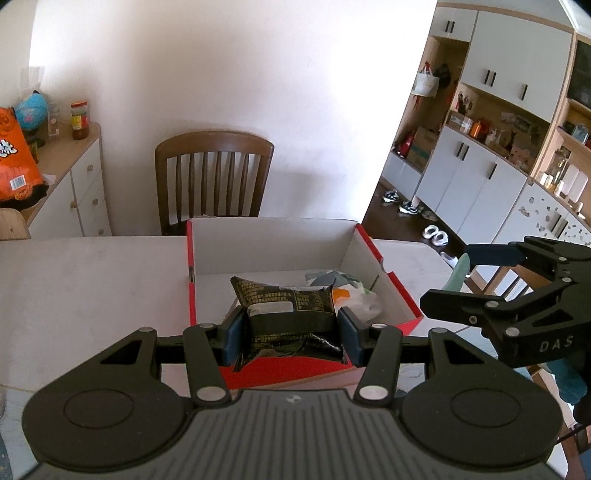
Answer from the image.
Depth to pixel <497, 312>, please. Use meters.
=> 0.107m.
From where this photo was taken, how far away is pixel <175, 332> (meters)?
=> 0.343m.
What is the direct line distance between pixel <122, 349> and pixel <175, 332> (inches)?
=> 11.9in.
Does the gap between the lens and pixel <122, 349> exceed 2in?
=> Yes.
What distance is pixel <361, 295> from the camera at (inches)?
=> 14.5in.
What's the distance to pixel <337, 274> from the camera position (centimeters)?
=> 41.2cm.
